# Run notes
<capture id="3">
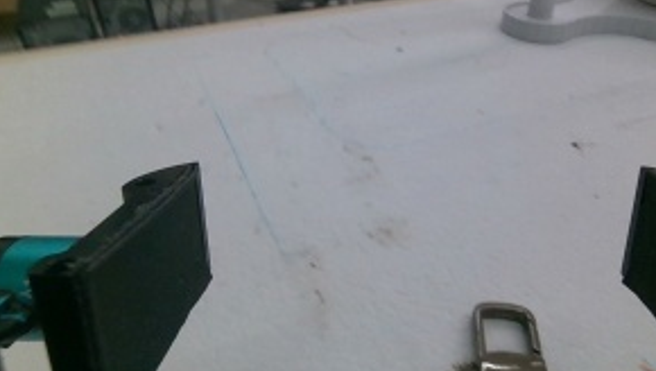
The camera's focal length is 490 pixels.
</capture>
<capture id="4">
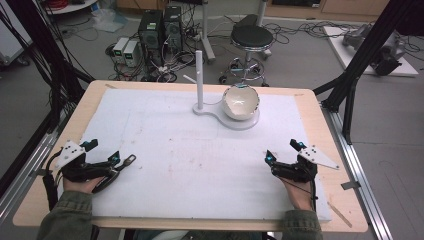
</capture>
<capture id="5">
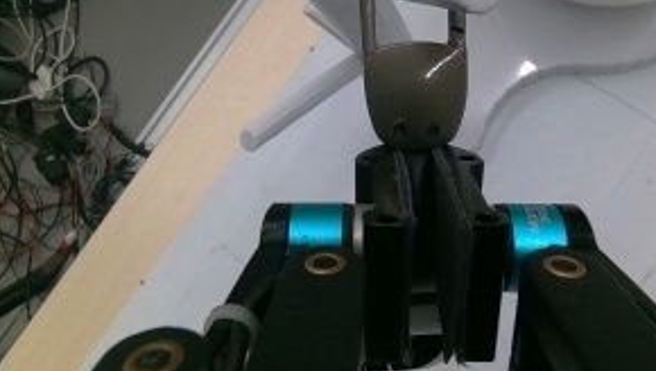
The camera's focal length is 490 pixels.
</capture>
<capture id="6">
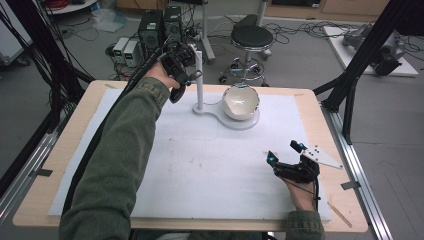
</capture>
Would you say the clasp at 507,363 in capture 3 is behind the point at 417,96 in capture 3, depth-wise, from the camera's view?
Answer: No.
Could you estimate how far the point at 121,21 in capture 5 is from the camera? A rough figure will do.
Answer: 128 centimeters.
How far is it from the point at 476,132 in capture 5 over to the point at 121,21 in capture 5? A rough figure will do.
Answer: 125 centimeters.
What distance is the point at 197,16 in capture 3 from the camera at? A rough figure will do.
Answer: 216 centimeters.
